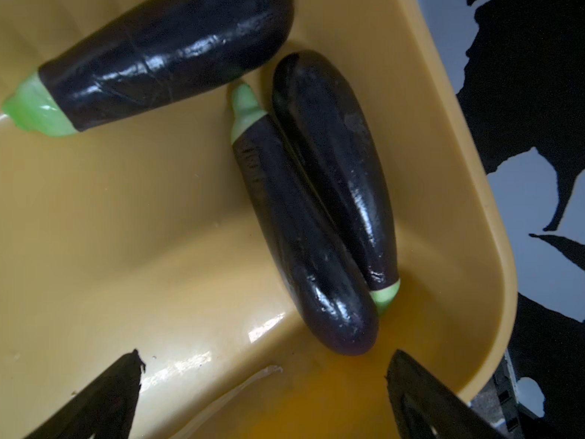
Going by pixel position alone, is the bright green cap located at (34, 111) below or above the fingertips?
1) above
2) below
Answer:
1)
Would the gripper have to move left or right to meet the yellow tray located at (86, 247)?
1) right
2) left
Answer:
2)
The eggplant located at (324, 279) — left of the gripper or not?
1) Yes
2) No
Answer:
2)
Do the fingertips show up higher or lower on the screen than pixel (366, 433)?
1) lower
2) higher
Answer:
2)
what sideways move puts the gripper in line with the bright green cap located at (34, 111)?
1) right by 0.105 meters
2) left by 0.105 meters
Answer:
2)
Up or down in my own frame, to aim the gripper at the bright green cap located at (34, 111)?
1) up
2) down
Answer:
1)
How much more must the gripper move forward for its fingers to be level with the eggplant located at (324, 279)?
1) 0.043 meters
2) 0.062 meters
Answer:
1)
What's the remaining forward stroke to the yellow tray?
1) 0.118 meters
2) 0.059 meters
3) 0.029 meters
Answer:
2)
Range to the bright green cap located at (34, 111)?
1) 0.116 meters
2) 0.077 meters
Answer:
1)
